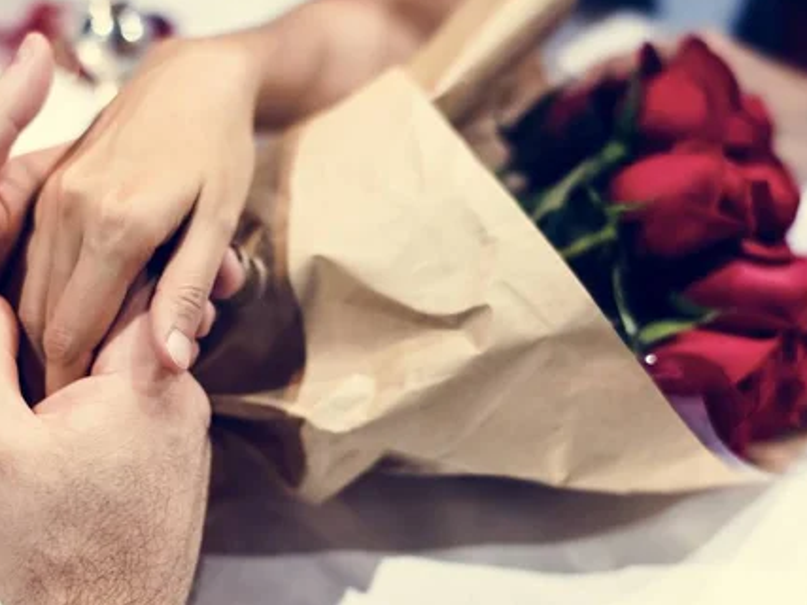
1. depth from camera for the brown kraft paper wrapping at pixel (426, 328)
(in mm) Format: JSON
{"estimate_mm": 652}
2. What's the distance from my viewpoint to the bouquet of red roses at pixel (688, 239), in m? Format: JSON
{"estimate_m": 0.656}
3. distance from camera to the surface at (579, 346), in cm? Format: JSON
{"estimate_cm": 63.7}
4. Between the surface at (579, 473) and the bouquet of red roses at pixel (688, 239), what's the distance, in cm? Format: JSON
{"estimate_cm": 10.9}
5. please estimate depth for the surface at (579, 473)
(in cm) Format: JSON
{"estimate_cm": 66.7}
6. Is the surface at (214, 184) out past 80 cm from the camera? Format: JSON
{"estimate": false}
